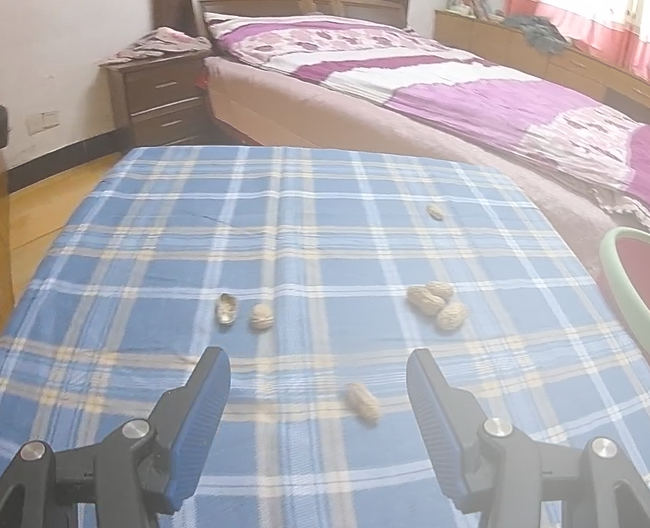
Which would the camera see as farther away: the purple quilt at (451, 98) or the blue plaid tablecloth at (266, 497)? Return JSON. {"value": "purple quilt"}
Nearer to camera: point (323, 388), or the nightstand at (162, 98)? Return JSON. {"value": "point (323, 388)"}
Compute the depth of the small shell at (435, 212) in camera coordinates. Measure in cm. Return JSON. {"value_cm": 40.1}
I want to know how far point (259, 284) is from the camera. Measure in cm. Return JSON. {"value_cm": 30.1}
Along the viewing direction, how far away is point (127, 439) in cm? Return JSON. {"value_cm": 6.9}
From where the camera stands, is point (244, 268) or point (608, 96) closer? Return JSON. {"value": "point (244, 268)"}
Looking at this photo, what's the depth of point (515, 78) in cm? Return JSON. {"value_cm": 167.5}
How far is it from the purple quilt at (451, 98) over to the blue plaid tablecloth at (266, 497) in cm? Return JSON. {"value_cm": 108.9}
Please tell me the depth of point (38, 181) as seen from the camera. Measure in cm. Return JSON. {"value_cm": 150.9}
